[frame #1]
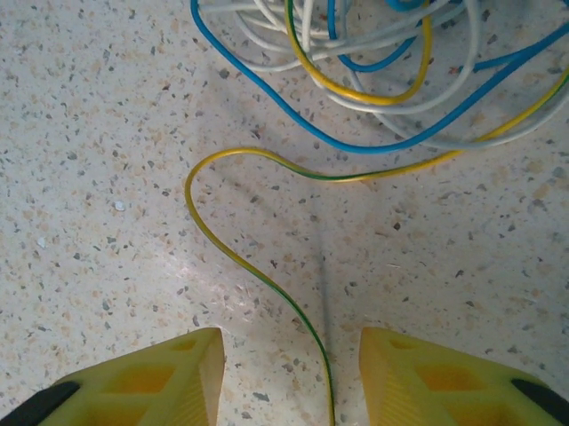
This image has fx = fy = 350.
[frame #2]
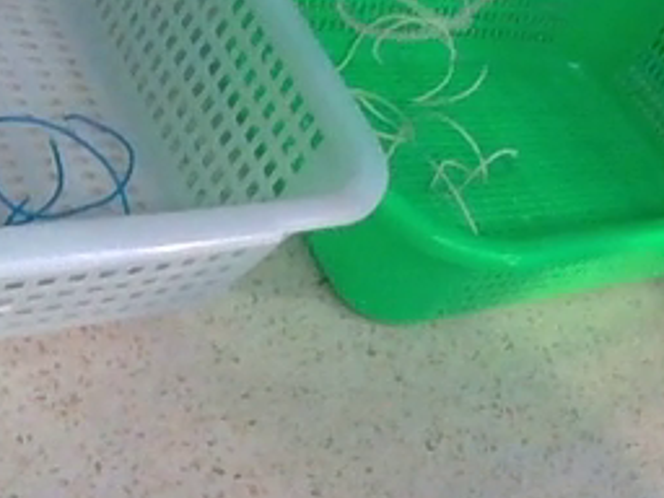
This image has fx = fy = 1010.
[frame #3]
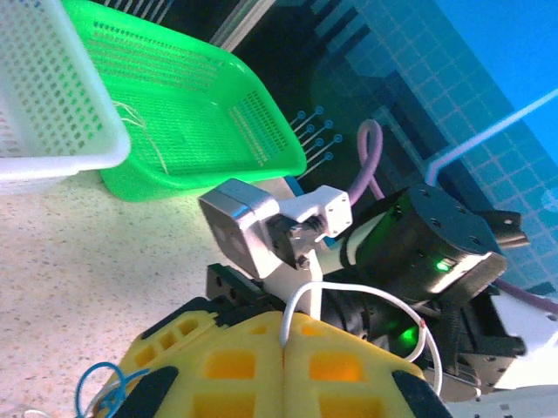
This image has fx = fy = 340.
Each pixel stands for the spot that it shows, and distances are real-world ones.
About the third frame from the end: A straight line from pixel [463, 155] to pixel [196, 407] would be 9 cm long.
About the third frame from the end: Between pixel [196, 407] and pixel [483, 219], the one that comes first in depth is pixel [196, 407].
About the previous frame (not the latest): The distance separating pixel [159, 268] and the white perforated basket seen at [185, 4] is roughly 16 cm.
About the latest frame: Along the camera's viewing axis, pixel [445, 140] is 62 cm out.
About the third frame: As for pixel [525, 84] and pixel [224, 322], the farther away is pixel [525, 84].
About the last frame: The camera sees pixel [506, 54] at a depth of 55 cm.
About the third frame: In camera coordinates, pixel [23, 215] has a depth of 32 cm.
